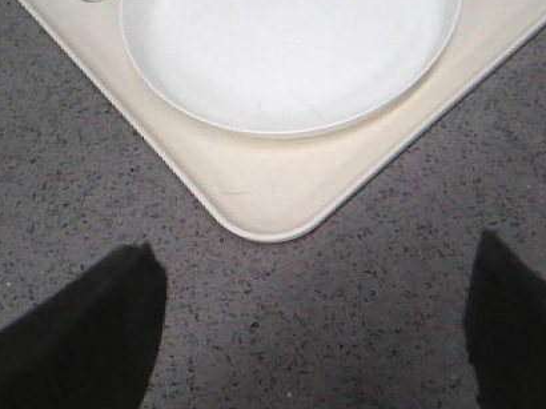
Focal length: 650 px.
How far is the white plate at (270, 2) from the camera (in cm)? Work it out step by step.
Real size ~ 18.2 cm
Edges: (123, 2), (460, 2)
Size in the image = 460 - 123 = 337 px
Distance = focal length * real size / size in the image = 650 * 18.2 / 337 = 35.1 cm
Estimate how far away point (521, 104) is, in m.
0.326
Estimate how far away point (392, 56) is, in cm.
34.4
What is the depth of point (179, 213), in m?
0.316
